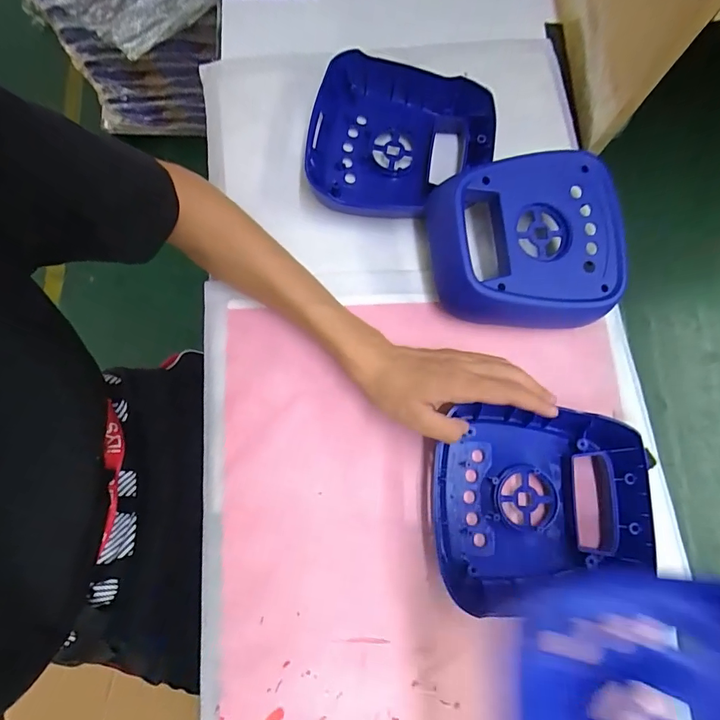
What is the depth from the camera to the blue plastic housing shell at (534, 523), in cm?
36.0
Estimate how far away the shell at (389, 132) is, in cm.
42.6
